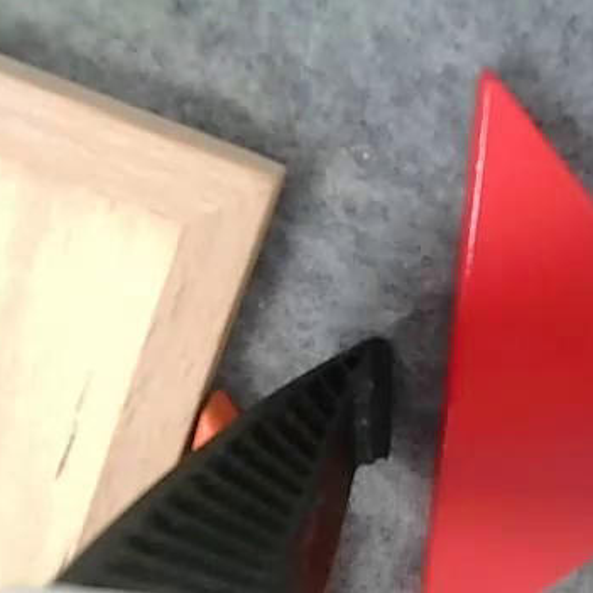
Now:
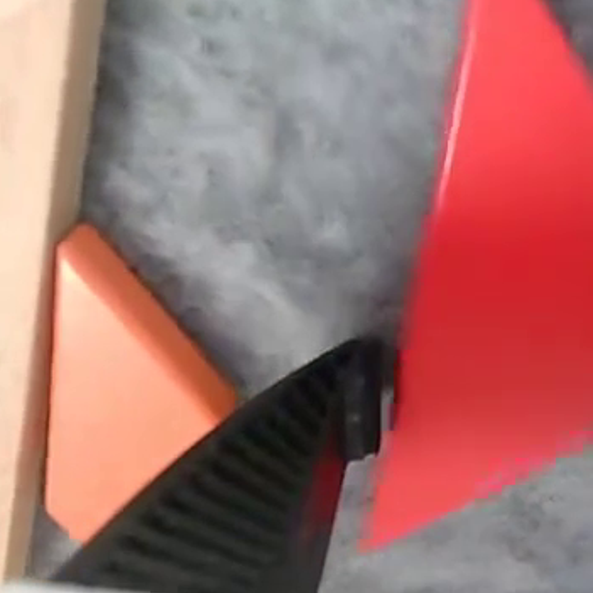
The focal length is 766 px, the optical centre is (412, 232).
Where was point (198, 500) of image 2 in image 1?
on the gripper
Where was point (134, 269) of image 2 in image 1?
hidden
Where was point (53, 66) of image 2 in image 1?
[236, 257]
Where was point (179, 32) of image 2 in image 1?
[334, 227]
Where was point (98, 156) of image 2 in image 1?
[241, 329]
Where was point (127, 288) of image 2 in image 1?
hidden
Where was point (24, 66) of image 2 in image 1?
[210, 256]
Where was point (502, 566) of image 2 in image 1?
out of view
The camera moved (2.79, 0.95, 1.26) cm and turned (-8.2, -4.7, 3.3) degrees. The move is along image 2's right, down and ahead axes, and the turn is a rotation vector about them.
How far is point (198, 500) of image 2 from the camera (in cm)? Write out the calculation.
Same point in image 1: it moves with the camera, so can't triangulate
Depth ≈ 8.8 cm
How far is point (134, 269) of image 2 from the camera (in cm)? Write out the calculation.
Same point in image 1: hidden, so can't triangulate
Depth ≈ 11.6 cm
